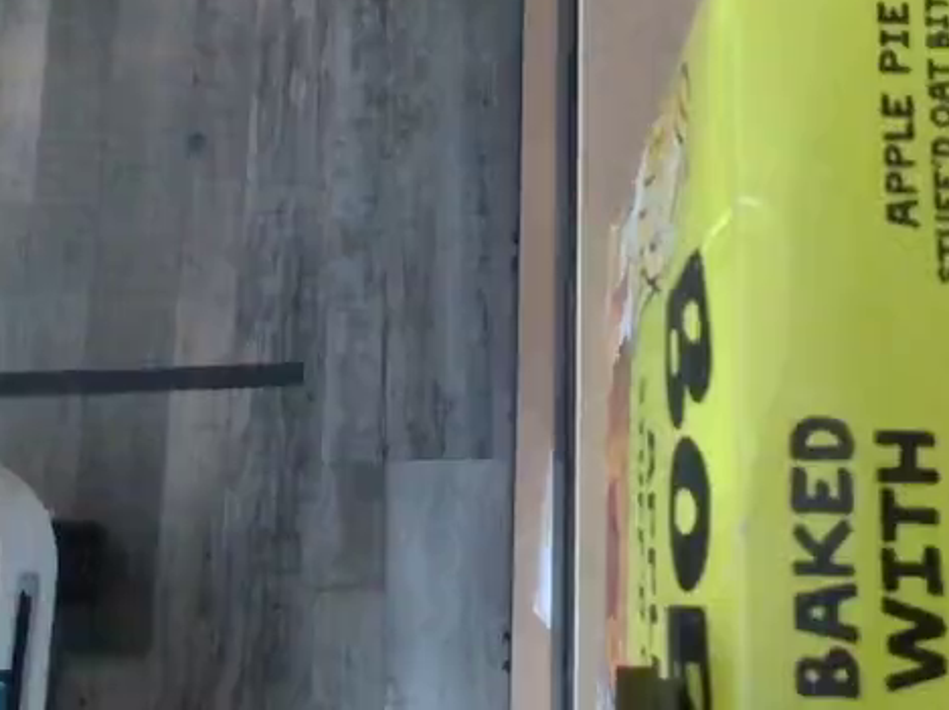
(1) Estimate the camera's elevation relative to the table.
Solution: 285 millimeters
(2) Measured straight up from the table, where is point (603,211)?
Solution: 0 millimeters
